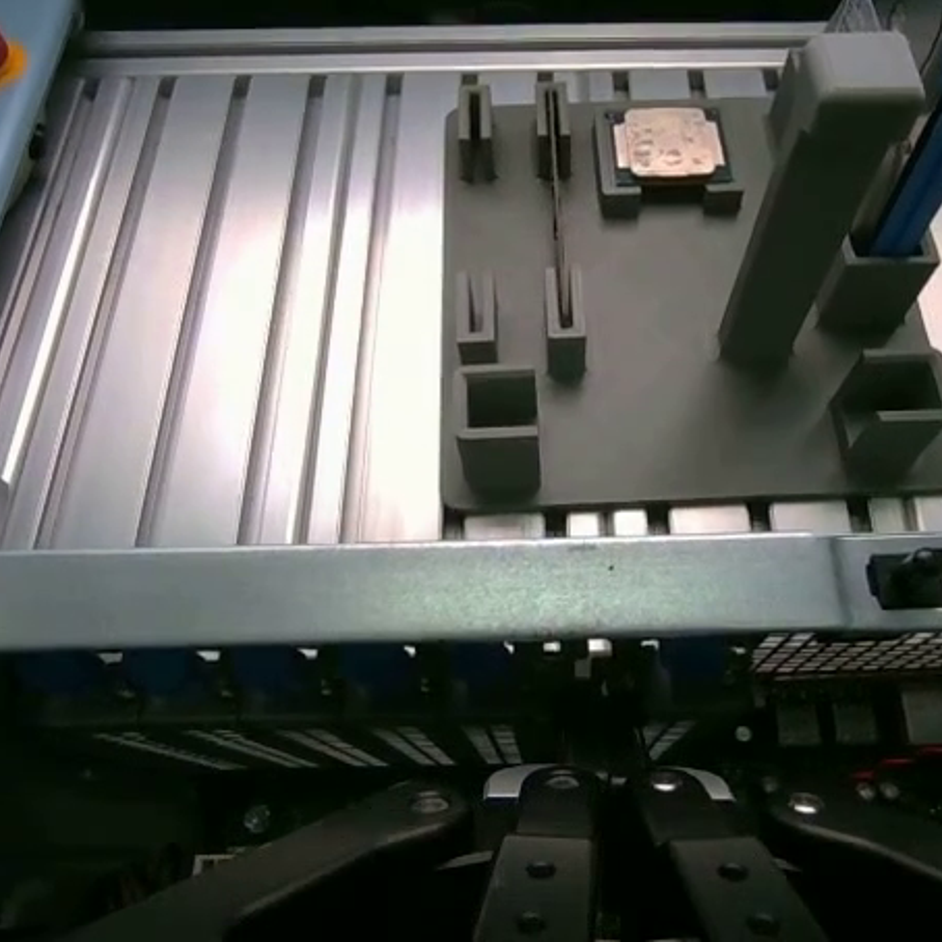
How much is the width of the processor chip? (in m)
0.050
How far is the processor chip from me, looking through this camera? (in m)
0.387
